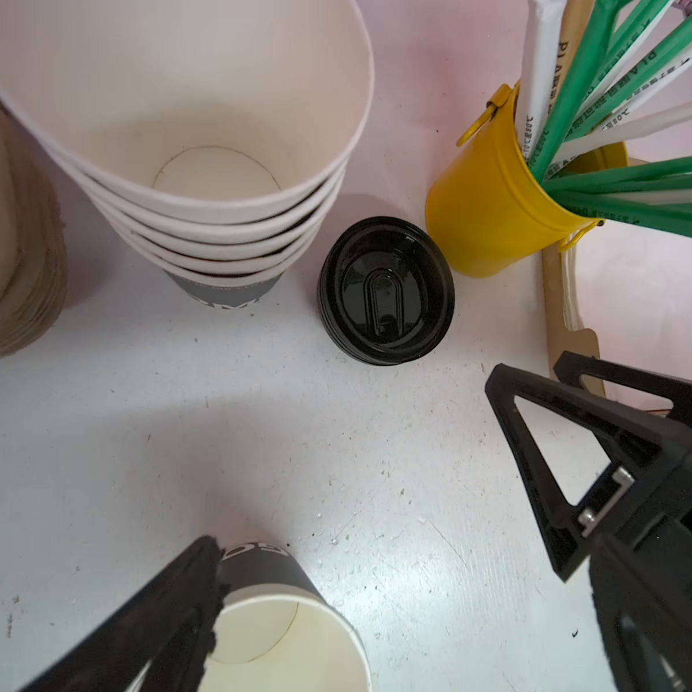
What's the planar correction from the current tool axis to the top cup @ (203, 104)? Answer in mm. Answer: Left 83 millimetres, up 97 millimetres
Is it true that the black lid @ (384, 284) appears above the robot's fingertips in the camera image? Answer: Yes
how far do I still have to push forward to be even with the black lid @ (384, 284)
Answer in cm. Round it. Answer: 19 centimetres
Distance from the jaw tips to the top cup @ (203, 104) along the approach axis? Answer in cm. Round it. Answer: 12 centimetres
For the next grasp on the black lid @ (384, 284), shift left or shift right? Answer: Left
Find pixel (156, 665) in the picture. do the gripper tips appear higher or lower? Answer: Higher
